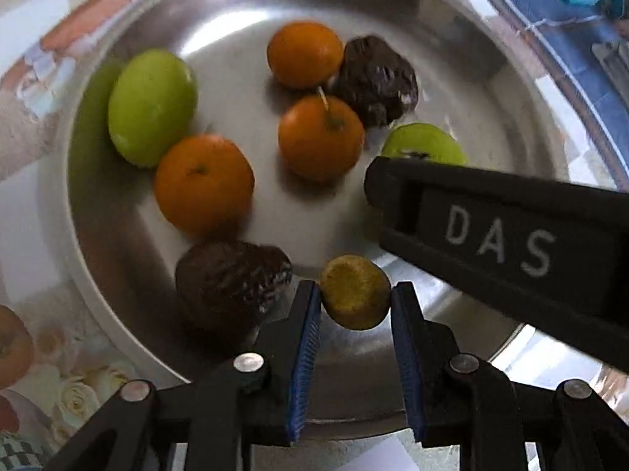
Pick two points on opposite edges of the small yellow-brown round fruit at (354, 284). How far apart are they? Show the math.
Physical size ≈ 2.4 cm
Edges: (351, 330), (357, 256)
Size in the image = √((357 - 351)² + (330 - 256)²) = 74 px
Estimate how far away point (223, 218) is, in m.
0.130
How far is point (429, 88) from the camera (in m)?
0.204
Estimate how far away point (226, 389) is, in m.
0.065
